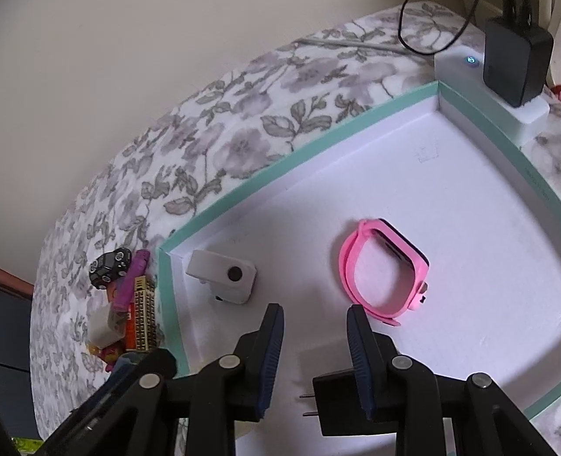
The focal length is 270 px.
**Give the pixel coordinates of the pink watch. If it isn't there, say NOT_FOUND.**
(383,271)

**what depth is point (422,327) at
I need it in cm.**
about 14 centimetres

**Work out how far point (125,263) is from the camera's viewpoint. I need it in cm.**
about 28 centimetres

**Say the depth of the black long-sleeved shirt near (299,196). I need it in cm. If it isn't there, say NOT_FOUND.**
NOT_FOUND

